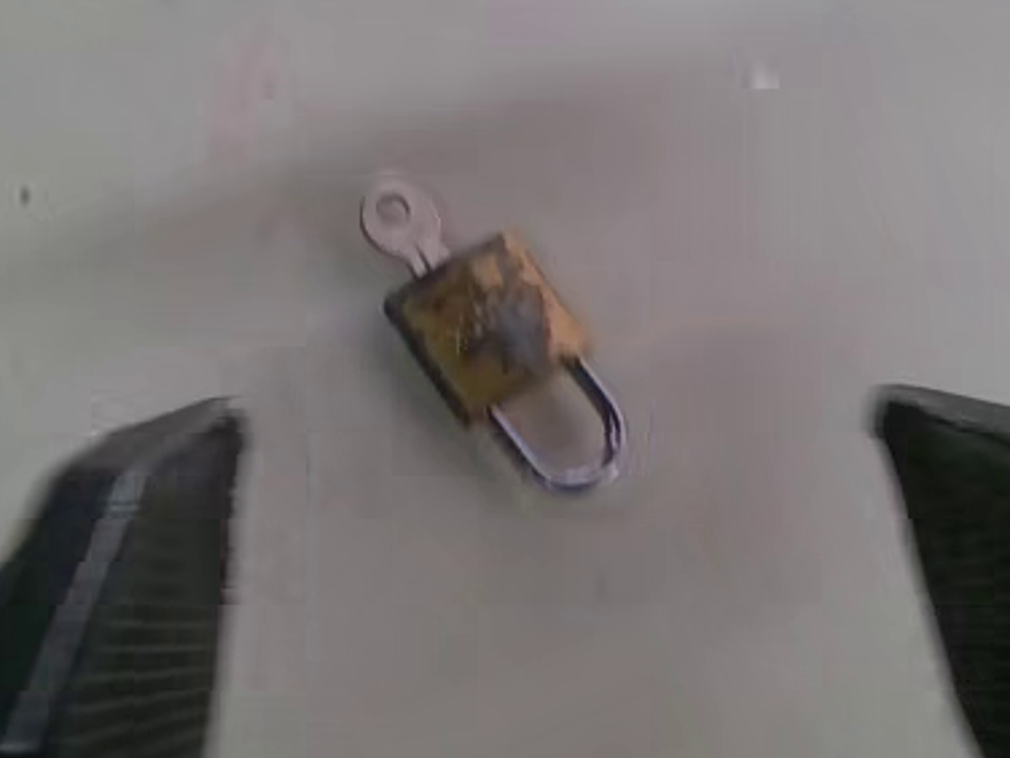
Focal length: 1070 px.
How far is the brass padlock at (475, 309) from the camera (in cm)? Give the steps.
Physical size ~ 5.8 cm
Opposite edges: (385, 183), (599, 483)
Size in pixels = sqrt((599 - 385)**2 + (483 - 183)**2) = 369 px
Distance from the camera = focal length * physical size / size in pixels = 1070 * 5.8 / 369 = 16.8 cm
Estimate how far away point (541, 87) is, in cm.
18.1
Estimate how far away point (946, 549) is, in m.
0.09
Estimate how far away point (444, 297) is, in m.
0.16
